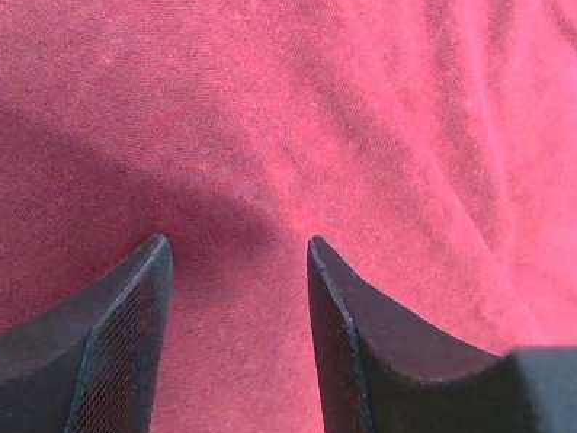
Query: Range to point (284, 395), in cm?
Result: about 17.9 cm
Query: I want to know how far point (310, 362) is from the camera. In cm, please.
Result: about 18.0 cm
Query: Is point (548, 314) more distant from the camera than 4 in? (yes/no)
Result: yes
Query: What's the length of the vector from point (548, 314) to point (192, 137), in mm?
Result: about 162 mm
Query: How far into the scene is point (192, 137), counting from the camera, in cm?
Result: about 14.5 cm
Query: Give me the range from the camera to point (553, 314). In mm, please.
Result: about 229 mm
